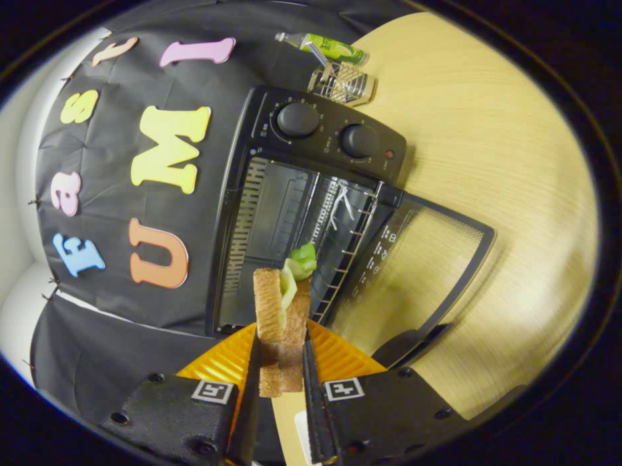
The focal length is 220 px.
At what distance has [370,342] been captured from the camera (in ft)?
0.745

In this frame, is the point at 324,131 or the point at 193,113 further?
the point at 193,113

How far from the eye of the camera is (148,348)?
0.704 m

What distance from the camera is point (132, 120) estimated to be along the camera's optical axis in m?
0.550

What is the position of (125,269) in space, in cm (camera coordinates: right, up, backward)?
(-86.9, -18.7, -74.6)

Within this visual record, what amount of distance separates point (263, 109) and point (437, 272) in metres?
0.221

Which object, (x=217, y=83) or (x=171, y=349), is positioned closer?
(x=217, y=83)

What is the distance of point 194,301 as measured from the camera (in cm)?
82.2

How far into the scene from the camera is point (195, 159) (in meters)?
0.653

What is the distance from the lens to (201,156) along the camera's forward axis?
651 mm

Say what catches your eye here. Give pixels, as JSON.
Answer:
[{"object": "green tube", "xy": [326, 48]}, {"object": "wooden table", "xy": [489, 128]}]

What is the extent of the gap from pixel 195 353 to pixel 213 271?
954 mm

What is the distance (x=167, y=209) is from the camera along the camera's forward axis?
699 mm

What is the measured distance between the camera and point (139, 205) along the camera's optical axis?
0.680 m

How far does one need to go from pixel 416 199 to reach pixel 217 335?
0.994 ft

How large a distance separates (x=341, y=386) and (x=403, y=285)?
17.7 cm

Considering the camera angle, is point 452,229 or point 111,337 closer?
point 452,229

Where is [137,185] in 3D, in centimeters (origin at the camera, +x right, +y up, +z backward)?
(-67.9, 23.6, -65.5)
